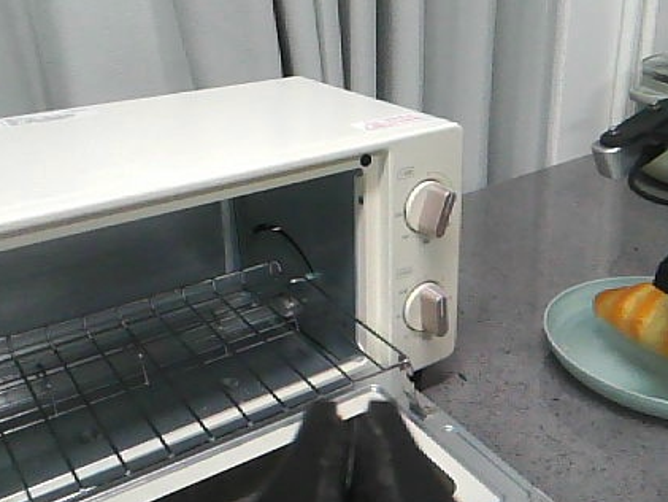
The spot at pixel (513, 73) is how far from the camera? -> That's 97.2 centimeters.
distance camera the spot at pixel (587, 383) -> It's roughly 57.0 centimeters from the lens.
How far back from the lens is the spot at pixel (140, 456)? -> 46.0 centimeters.
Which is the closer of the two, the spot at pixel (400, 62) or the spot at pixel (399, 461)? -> Pretty sure it's the spot at pixel (399, 461).
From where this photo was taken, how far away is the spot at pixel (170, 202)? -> I'd estimate 41.1 centimeters.
